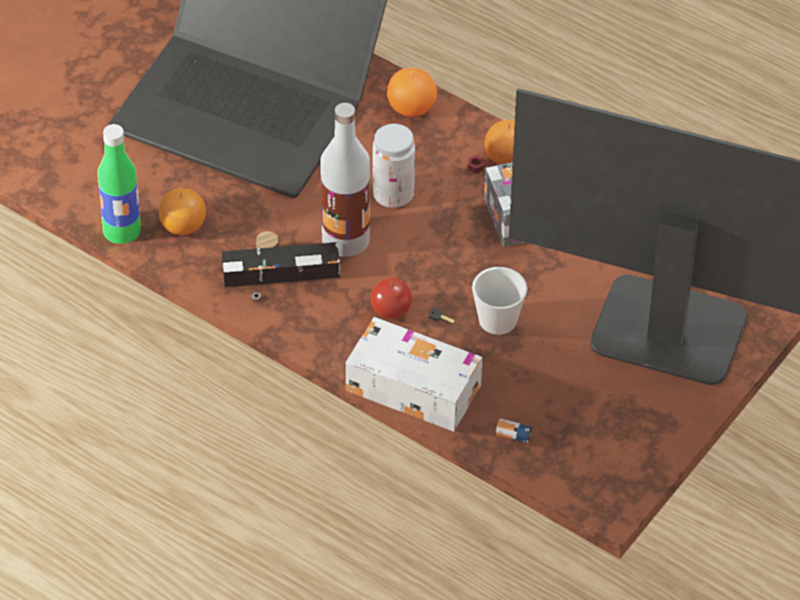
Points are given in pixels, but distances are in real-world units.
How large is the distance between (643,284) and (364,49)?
0.632 m

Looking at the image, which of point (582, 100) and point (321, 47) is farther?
point (582, 100)

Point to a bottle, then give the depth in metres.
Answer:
[345,187], 4.987 metres

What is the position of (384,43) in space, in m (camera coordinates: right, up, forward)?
(-0.030, 0.502, 6.259)

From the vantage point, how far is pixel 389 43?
6.259 metres

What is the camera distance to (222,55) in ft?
17.655

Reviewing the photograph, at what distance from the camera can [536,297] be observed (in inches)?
199.30

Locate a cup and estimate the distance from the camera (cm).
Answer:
(499, 298), 503.7 cm

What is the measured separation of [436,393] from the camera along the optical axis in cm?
484.8

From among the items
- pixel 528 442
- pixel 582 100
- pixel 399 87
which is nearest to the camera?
pixel 528 442

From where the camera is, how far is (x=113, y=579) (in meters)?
5.440

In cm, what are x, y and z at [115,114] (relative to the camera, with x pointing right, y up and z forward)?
(-47.0, 30.7, 529.3)

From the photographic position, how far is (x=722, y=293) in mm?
4905

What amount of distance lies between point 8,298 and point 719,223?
1.591m

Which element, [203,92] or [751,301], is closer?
[751,301]

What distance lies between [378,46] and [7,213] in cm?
81.8

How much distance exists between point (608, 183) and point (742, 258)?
0.234 metres

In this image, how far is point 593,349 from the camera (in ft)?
16.362

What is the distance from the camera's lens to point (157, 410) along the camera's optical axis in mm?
5674
